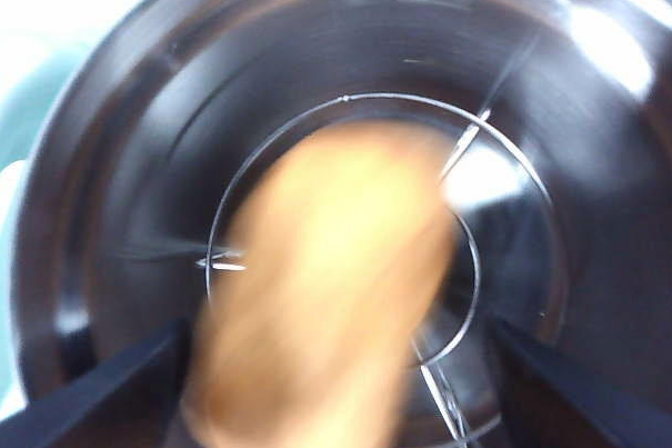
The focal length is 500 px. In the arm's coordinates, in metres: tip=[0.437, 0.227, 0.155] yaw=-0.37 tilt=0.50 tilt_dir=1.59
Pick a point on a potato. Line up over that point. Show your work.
Potato: at (322, 308)
Where the gripper would land: (340, 333)
Offset right in the image ≈ -0.001 m
Offset up in the image ≈ 0.008 m
Image right, in the arm's axes = (cos(yaw), sin(yaw)) = (cos(-0.37), sin(-0.37)) = (0.932, -0.362)
Image up, in the arm's axes = (-sin(yaw), cos(yaw)) = (0.362, 0.932)
Move = offset right × image right + offset up × image up = -0.001 × (0.932, -0.362) + 0.008 × (0.362, 0.932) = (0.002, 0.008) m
Target = tip + move = (0.437, 0.227) + (0.002, 0.008) = (0.439, 0.235) m
Length of the move = √(0.002² + 0.008²) = 0.008 m
Lined up already (within 0.02 m)? 0.008 < 0.02, so yes
